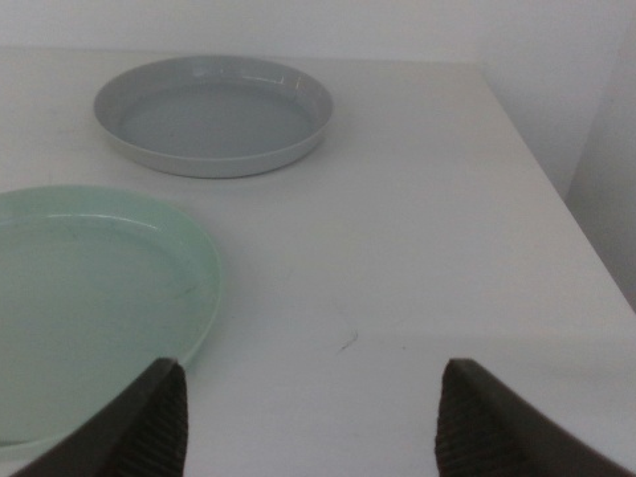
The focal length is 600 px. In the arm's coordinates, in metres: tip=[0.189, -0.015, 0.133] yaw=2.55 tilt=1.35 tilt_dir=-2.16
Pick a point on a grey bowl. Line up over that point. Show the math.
Grey bowl: at (215, 113)
Spot straight below the gripper: below the image
Offset right in the image ≈ -0.066 m
Offset up in the image ≈ 0.400 m
Image right, in the arm's axes = (cos(yaw), sin(yaw)) = (cos(2.55), sin(2.55)) = (-0.830, 0.558)
Image up, in the arm's axes = (-sin(yaw), cos(yaw)) = (-0.558, -0.830)
Move = offset right × image right + offset up × image up = -0.066 × (-0.830, 0.558) + 0.400 × (-0.558, -0.830) = (-0.168, -0.369) m
Goal = tip + move = (0.189, -0.015) + (-0.168, -0.369) = (0.021, -0.384) m
Length of the move = √((-0.168)² + (-0.369)²) = 0.405 m
Lined up already (within 0.02 m)? 0.405 ≥ 0.02, so no
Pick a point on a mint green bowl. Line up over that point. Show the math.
Mint green bowl: at (19, 312)
Spot straight below the gripper: below the image
Offset right in the image ≈ -0.143 m
Offset up in the image ≈ 0.155 m
Image right, in the arm's axes = (cos(yaw), sin(yaw)) = (cos(2.55), sin(2.55)) = (-0.830, 0.558)
Image up, in the arm's axes = (-sin(yaw), cos(yaw)) = (-0.558, -0.830)
Move = offset right × image right + offset up × image up = -0.143 × (-0.830, 0.558) + 0.155 × (-0.558, -0.830) = (0.032, -0.208) m
Goal = tip + move = (0.189, -0.015) + (0.032, -0.208) = (0.221, -0.223) m
Length of the move = √(0.032² + (-0.208)²) = 0.210 m
Lined up already (within 0.02 m)? 0.210 ≥ 0.02, so no
